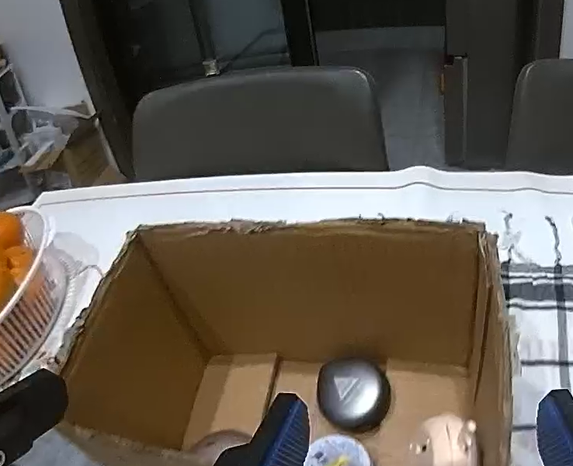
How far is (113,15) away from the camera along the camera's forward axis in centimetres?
153.1

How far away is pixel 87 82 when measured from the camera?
159.0 centimetres

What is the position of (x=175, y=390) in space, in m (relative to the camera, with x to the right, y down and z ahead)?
(-0.090, 0.116, 0.348)

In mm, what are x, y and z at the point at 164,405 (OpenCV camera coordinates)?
(-96, 122, 333)

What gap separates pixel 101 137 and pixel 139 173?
1.18m

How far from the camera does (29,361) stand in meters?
0.47

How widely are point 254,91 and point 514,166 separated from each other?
346 millimetres

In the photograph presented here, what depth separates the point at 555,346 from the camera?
33.2 cm

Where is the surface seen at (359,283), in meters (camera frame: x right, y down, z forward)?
(0.045, 0.032, 0.297)

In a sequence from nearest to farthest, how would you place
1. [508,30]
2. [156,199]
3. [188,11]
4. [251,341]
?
1. [251,341]
2. [156,199]
3. [508,30]
4. [188,11]

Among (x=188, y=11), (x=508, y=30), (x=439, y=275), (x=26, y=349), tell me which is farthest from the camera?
(x=188, y=11)

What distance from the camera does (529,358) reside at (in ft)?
1.08

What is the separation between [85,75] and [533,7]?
1.47 m

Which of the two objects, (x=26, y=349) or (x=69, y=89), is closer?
(x=26, y=349)

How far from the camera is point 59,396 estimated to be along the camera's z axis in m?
0.14

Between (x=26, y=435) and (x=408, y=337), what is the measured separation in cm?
26.4

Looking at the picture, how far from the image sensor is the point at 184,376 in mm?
364

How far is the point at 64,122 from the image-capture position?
159.3cm

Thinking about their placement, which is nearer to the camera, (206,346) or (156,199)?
(206,346)

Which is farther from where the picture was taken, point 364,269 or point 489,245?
point 364,269

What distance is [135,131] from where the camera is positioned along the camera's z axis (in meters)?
0.67

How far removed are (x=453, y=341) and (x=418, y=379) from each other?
43 mm

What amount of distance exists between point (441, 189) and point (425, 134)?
1599 millimetres
